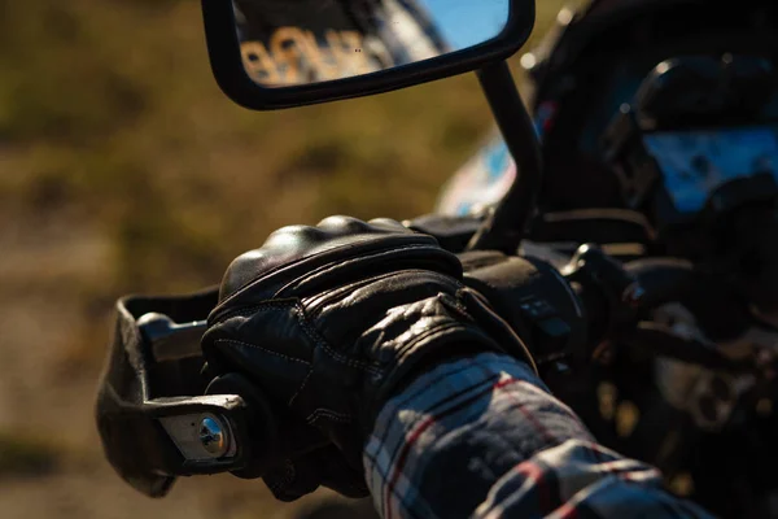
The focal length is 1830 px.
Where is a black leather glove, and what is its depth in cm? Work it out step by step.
Position in the image: (345, 331)
Edge pixels: (218, 373), (459, 269)
Size in the image = sqrt((459 - 218)**2 + (373 - 269)**2) = 262 px
True size ~ 10.5 cm
Depth = focal length * true size / size in the image = 1830 * 10.5 / 262 = 73.3 cm
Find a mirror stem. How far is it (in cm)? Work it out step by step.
Position in the image: (524, 156)
Edge pixels: (505, 61), (511, 253)
Size in the image = sqrt((511 - 505)**2 + (253 - 61)**2) = 192 px
True size ~ 9.4 cm
Depth = focal length * true size / size in the image = 1830 * 9.4 / 192 = 89.6 cm
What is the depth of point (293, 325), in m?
0.73
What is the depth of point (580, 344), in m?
0.84
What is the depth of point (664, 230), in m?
1.05
